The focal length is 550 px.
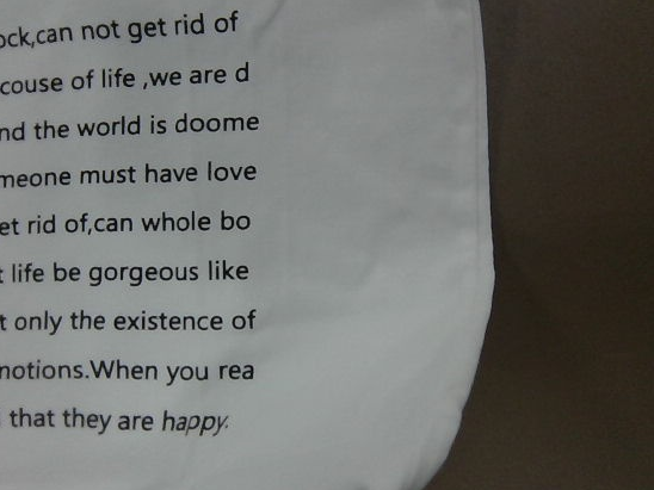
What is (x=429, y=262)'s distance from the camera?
0.24m

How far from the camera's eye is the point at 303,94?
244 mm

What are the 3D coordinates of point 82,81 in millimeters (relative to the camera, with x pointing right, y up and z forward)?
(-111, 75, 253)

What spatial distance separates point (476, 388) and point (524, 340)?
0.03 meters

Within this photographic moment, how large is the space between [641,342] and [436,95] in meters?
0.14

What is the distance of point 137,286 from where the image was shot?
0.25 m

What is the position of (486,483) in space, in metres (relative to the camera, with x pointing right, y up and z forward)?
(0.068, -0.102, 0.234)

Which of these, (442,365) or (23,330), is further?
(23,330)

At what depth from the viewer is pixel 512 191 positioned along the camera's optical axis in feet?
0.78

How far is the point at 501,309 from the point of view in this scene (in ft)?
0.77

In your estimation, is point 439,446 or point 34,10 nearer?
point 439,446

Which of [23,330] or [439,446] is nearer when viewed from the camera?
[439,446]

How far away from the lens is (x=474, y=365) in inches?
9.10

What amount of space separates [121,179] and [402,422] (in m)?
0.16

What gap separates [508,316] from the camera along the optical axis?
0.772 ft

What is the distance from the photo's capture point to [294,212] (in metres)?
0.24

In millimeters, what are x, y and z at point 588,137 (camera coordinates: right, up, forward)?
(112, 46, 235)

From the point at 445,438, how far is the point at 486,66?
16.0 centimetres

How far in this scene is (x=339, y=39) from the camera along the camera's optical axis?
0.24 meters

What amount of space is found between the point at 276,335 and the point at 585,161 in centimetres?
15.3

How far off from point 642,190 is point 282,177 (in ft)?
0.51
